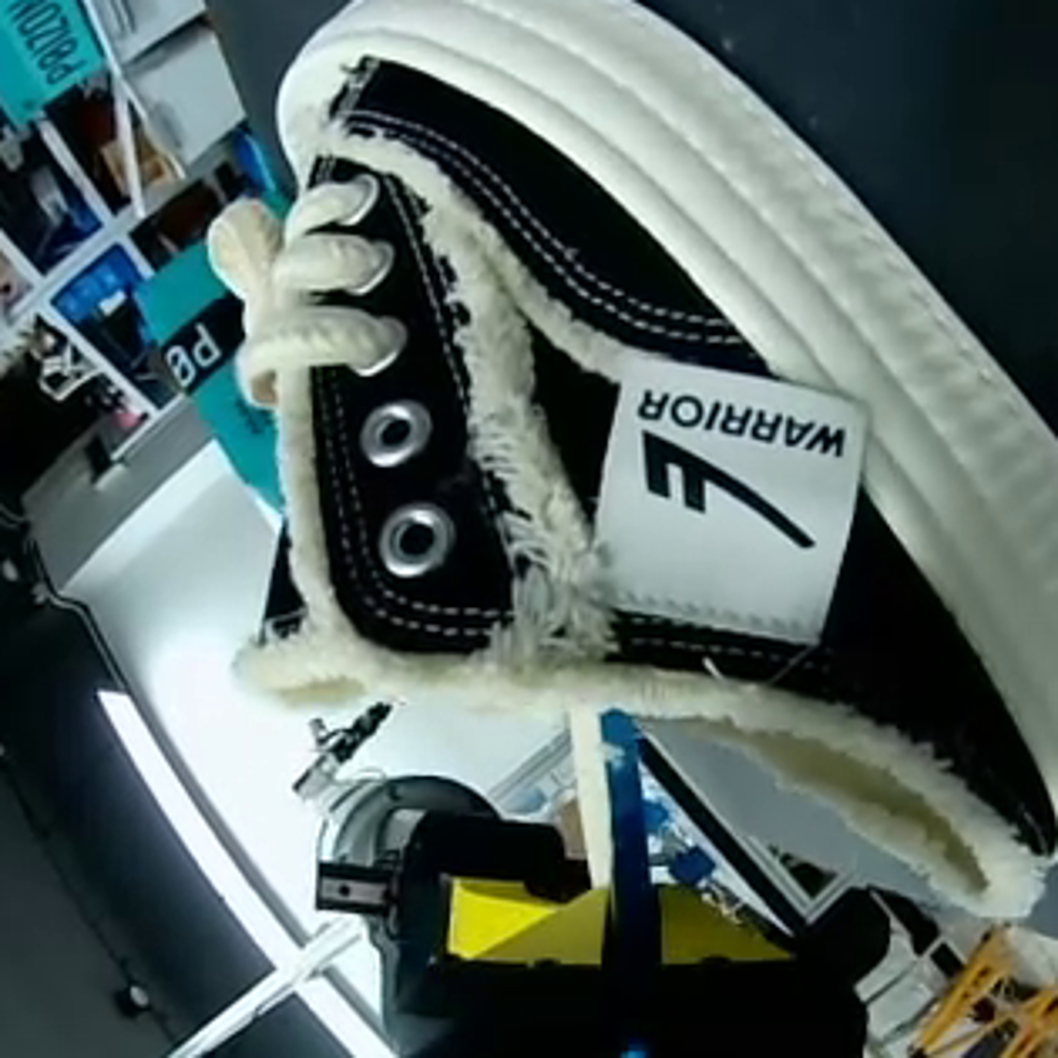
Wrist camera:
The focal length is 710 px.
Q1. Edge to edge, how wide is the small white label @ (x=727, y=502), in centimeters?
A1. 3.4 cm.

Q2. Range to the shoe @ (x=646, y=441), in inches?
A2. 3.7 in.

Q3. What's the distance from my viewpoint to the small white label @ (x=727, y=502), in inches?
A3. 3.7 in.

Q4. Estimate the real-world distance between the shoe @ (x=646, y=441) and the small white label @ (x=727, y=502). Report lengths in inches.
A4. 0.5 in.

